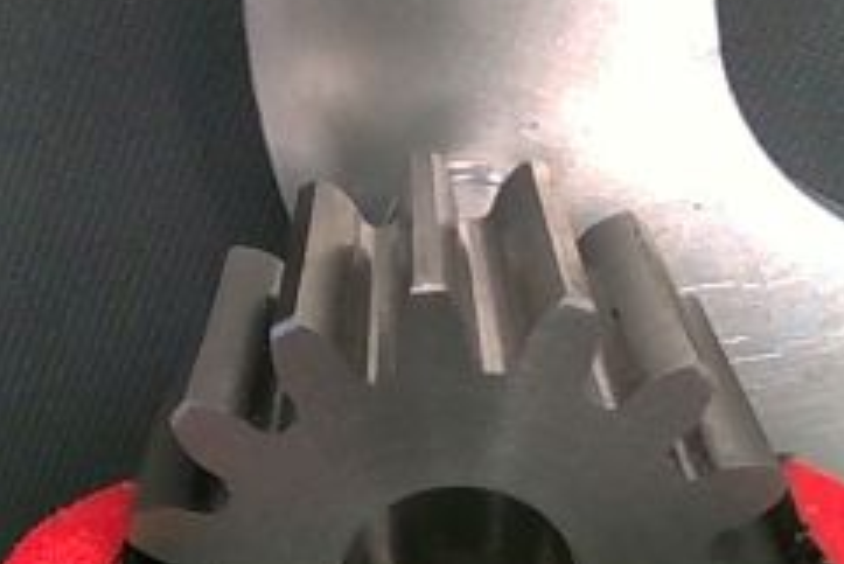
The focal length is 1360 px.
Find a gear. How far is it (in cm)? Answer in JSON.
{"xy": [471, 481], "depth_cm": 8.1}
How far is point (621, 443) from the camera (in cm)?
8.0
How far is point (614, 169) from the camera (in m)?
0.131
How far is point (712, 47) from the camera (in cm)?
12.7
